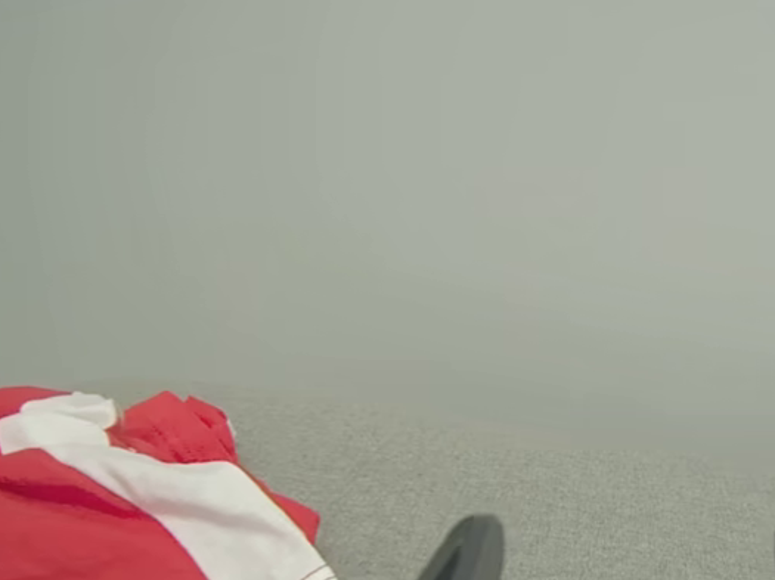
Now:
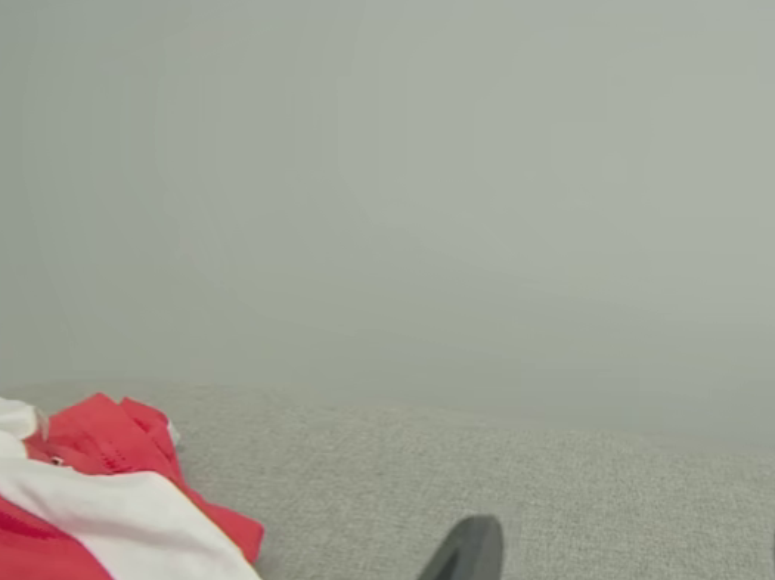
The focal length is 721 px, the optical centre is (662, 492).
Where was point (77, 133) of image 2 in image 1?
[136, 148]
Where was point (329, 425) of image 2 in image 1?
[372, 428]
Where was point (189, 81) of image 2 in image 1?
[244, 103]
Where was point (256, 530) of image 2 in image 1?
[314, 518]
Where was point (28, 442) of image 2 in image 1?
[110, 431]
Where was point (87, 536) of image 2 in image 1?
[166, 517]
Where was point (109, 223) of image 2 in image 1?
[161, 233]
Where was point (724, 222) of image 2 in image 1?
[744, 248]
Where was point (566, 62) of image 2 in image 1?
[599, 95]
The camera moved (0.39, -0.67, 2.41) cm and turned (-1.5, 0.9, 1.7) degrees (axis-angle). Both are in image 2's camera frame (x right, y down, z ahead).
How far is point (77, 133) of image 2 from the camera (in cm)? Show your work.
In image 1: (136, 148)
Lens distortion: too large to triangulate
Depth ≈ 58.2 cm
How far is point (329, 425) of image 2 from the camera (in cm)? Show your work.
In image 1: (372, 428)
Lens distortion: small
Corrected for the turn = (372, 428) rotated by (1.5, -0.9, -1.7) degrees = (356, 417)
Parallax in x = 356 − 329 = 27 px
Pixels from centre = 356 − 662 = -306 px
Depth = (focal length × move right − pixels from centre × move ahead) ÷ parallax = (721 × 0.39 − (-306) × 2.41) ÷ 27 = (281.19 − (-737.46)) ÷ 27 = 1018.65 ÷ 27 = 37.7 cm
